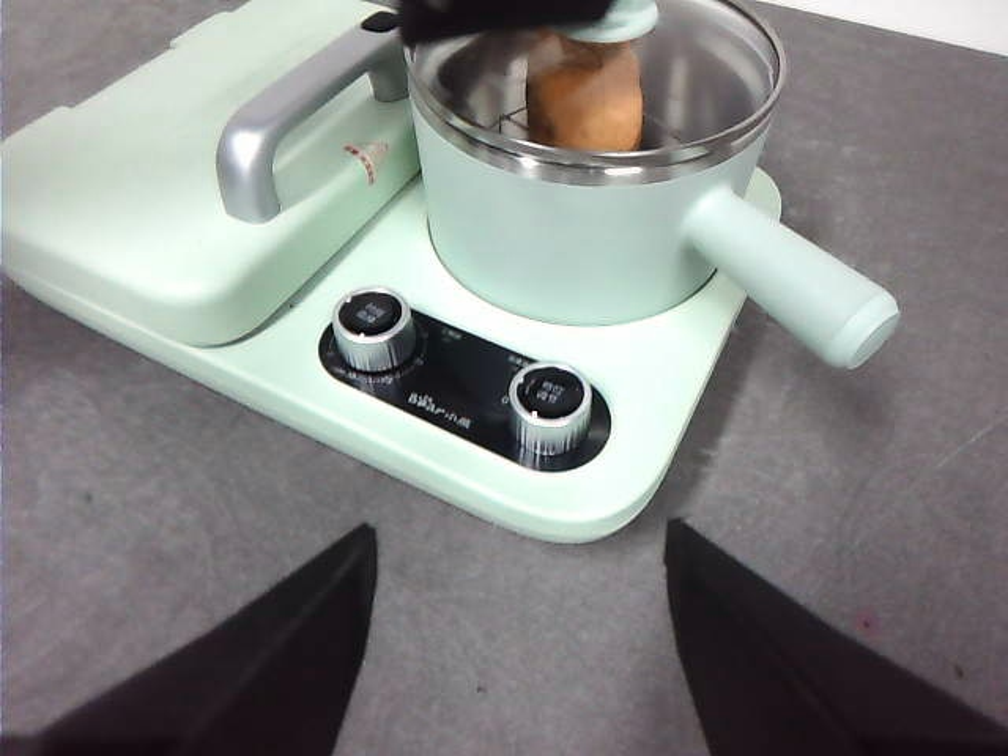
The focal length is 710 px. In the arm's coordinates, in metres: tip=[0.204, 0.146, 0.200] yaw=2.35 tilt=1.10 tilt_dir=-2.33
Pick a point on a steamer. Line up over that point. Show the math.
Steamer: at (567, 221)
Where the gripper would land: below the picture
Offset right in the picture ≈ 0.015 m
Offset up in the picture ≈ 0.172 m
Picture right, in the arm's axes = (cos(yaw), sin(yaw)) = (cos(2.35), sin(2.35)) = (-0.703, 0.711)
Picture up, in the arm's axes = (-sin(yaw), cos(yaw)) = (-0.711, -0.703)
Move = offset right * picture right + offset up * picture up = 0.015 * (-0.703, 0.711) + 0.172 * (-0.711, -0.703) = (-0.133, -0.110) m
New position = tip + move = (0.204, 0.146) + (-0.133, -0.110) = (0.071, 0.036) m
Distance to move = sqrt((-0.133)^2 + (-0.110)^2) = 0.173 m
Lined up already (within 0.02 m)? 0.173 >= 0.02, so no
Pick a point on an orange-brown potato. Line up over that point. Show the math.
Orange-brown potato: at (586, 98)
Where the gripper would land: below the picture
Offset right in the picture ≈ 0.025 m
Offset up in the picture ≈ 0.230 m
Picture right, in the arm's axes = (cos(yaw), sin(yaw)) = (cos(2.35), sin(2.35)) = (-0.703, 0.711)
Picture up, in the arm's axes = (-sin(yaw), cos(yaw)) = (-0.711, -0.703)
Move = offset right * picture right + offset up * picture up = 0.025 * (-0.703, 0.711) + 0.230 * (-0.711, -0.703) = (-0.181, -0.144) m
New position = tip + move = (0.204, 0.146) + (-0.181, -0.144) = (0.023, 0.002) m
Distance to move = sqrt((-0.181)^2 + (-0.144)^2) = 0.231 m
Lined up already (within 0.02 m)? 0.231 >= 0.02, so no
